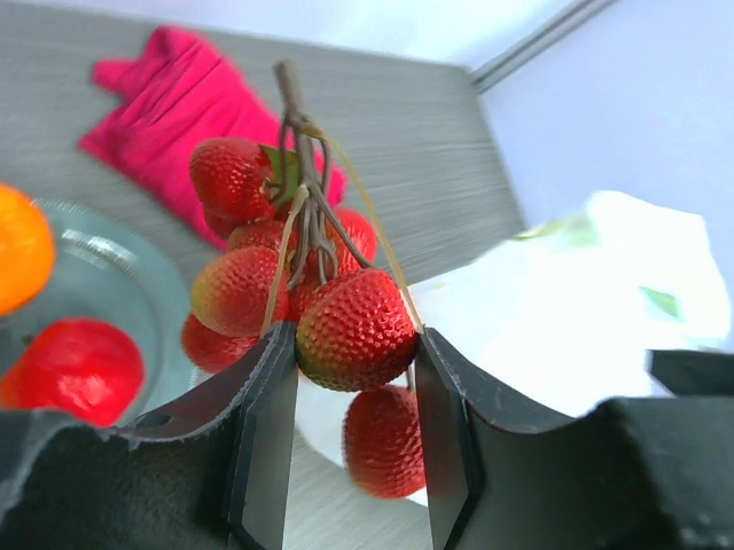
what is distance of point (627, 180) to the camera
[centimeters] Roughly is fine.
68 centimeters
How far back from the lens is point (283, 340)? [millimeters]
123 millimeters
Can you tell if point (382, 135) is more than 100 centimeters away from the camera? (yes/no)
no
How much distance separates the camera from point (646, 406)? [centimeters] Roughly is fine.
3 centimeters
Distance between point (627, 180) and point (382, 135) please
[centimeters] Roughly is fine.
39 centimeters
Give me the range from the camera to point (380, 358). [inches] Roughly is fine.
5 inches
